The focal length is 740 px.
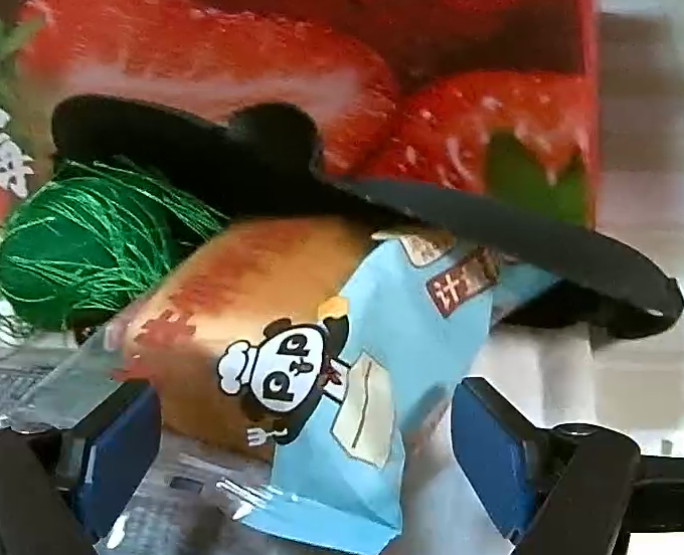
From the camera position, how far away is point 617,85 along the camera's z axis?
0.337 metres

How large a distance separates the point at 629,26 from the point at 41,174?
31.8 centimetres

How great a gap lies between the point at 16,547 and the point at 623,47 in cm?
38.2

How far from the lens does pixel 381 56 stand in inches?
8.79

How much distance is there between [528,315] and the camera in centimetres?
23.1

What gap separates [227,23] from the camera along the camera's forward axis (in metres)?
0.231

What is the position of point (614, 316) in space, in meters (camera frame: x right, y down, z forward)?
(0.085, 0.013, 0.226)

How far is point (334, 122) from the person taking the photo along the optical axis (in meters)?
0.245

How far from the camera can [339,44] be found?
0.736 ft

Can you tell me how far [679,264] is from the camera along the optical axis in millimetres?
237

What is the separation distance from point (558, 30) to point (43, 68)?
19.2 cm

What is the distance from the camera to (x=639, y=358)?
0.697ft

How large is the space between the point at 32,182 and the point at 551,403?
240 mm

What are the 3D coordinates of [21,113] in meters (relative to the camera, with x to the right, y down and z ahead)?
(-0.134, -0.068, 0.291)

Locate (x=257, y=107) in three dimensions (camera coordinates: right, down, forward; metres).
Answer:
(-0.028, -0.057, 0.247)

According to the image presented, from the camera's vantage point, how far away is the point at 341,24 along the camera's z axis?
0.220 metres
